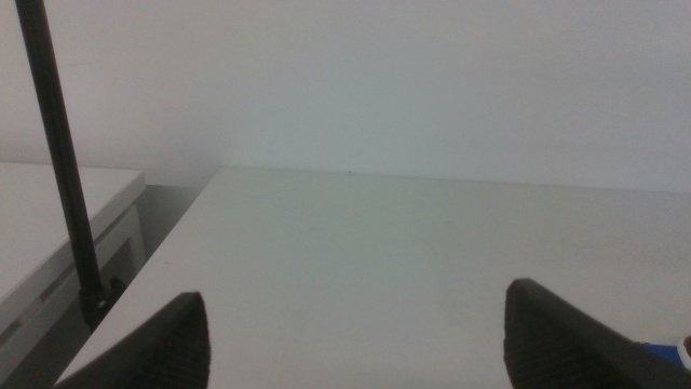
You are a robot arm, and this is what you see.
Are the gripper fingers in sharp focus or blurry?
Blurry
How far is the black pole near [59, 162] in front of your fingers, counting only the direction they point in millimetres?
321
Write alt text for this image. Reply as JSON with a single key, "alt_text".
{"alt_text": "View from a gripper over a nearly empty white table, with a black pole at the left and a pale wall behind."}
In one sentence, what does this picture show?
A mostly bare white tabletop against a pale wall, with a black pole and another white surface on the left, a blue item partly in view at the right edge, and two dark gripper fingers at the bottom.
Is the black pole near [59, 162] leftward or rightward of the gripper?
left
